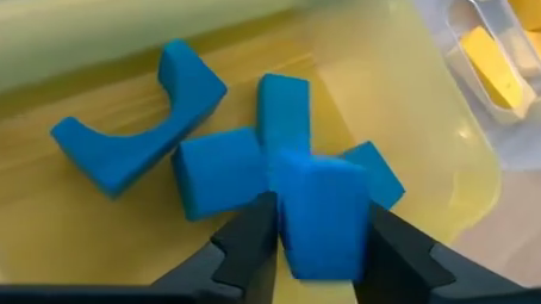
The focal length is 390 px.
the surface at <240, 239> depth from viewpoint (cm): 7.5
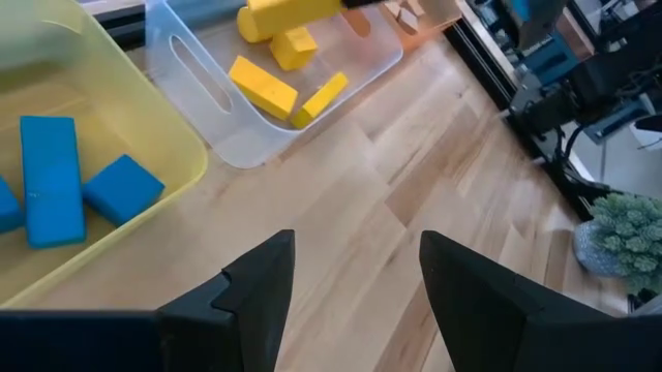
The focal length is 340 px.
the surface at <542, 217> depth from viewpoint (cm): 54.0
